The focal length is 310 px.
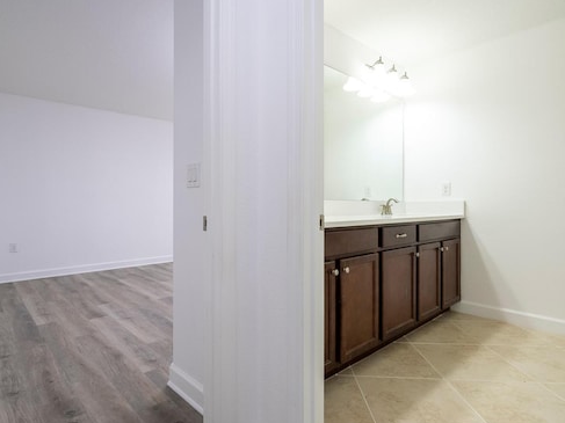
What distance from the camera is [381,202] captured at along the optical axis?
2.88 m

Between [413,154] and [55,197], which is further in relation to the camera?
[55,197]

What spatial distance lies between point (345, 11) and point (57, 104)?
3883 mm

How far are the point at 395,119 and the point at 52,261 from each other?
449 cm

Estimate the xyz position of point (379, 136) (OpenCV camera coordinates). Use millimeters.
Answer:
(880, -703, 2985)

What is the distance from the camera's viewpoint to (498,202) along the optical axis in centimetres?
272

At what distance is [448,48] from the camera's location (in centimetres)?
279

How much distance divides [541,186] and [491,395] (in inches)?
65.3

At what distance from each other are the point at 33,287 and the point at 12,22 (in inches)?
108

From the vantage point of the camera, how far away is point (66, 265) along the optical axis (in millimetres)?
4006

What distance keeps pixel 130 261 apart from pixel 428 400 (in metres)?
4.27

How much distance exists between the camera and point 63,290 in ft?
10.7

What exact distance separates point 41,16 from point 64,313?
93.7 inches

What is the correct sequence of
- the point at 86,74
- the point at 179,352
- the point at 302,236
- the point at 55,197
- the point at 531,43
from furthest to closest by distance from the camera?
1. the point at 55,197
2. the point at 86,74
3. the point at 531,43
4. the point at 179,352
5. the point at 302,236

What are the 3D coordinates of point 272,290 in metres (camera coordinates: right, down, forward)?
(-0.04, 0.27, 1.08)

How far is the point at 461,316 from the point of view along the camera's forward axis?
2.80 metres

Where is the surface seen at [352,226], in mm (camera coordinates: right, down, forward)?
(346, 74, 1654)

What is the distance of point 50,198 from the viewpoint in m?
3.87

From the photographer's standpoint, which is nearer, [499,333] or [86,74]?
[499,333]

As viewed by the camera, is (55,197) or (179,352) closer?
(179,352)

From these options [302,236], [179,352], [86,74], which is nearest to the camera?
[302,236]

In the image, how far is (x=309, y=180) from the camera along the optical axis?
3.28ft

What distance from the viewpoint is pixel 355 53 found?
103 inches
